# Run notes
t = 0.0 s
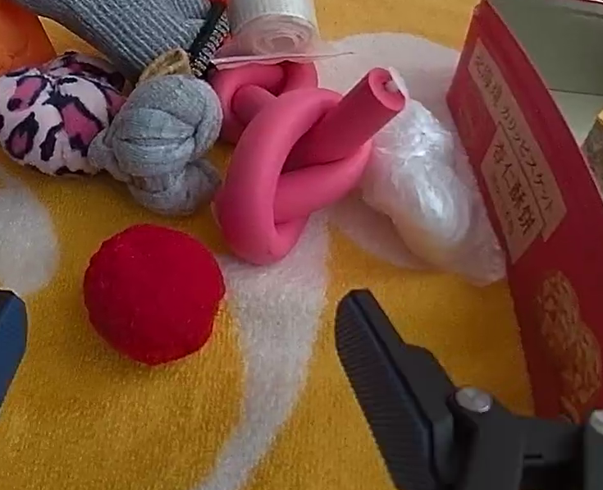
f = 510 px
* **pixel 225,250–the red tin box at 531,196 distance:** 111 mm
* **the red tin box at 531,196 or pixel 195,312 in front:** pixel 195,312
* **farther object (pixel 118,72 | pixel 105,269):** pixel 118,72
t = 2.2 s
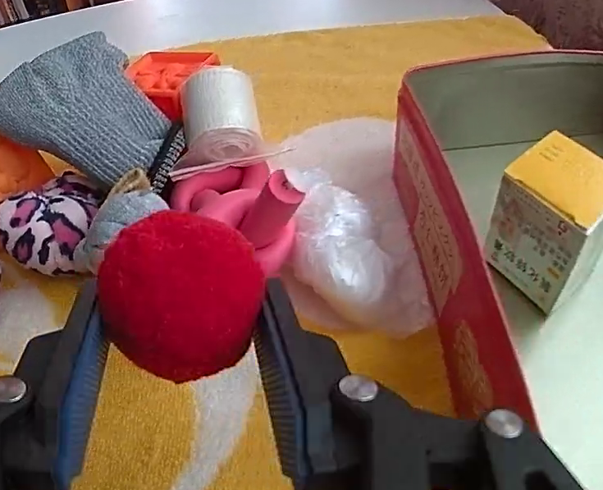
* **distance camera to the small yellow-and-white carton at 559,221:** 174 mm
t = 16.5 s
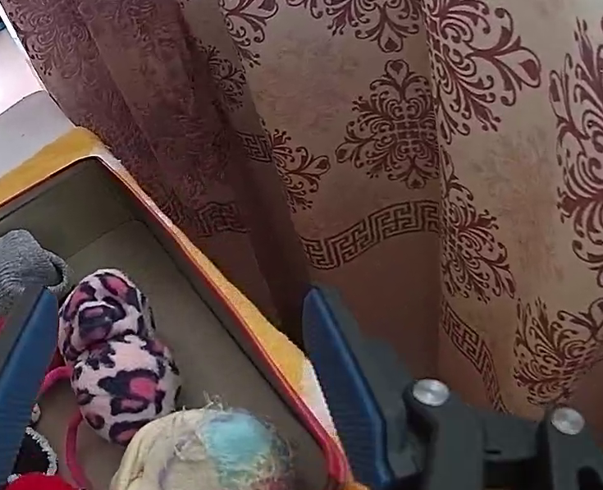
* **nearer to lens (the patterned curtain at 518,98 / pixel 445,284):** the patterned curtain at 518,98
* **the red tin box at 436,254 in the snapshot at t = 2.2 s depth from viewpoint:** 204 mm
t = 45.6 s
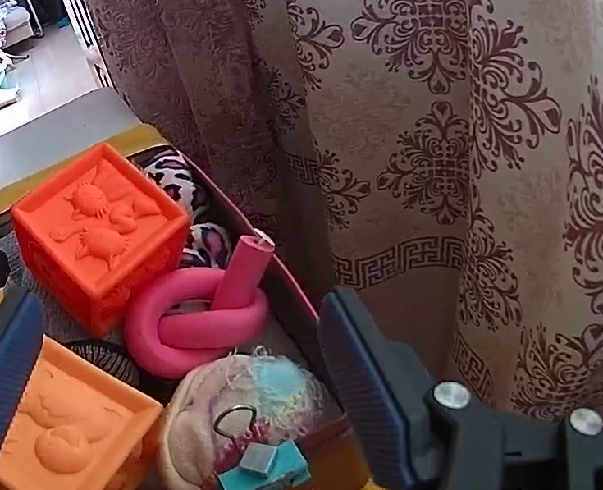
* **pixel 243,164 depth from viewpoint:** 574 mm
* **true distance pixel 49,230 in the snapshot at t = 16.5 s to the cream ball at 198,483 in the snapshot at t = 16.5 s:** 216 mm
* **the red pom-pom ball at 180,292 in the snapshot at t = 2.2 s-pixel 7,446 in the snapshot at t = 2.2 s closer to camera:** pixel 7,446 in the snapshot at t = 2.2 s
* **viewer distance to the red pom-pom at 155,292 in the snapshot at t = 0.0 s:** 130 mm
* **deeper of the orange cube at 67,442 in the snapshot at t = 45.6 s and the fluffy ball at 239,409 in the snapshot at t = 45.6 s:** the fluffy ball
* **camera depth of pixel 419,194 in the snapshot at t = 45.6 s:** 526 mm
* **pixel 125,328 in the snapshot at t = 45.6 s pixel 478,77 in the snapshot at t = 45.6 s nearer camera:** pixel 125,328 in the snapshot at t = 45.6 s
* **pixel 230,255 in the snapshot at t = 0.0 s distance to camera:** 173 mm
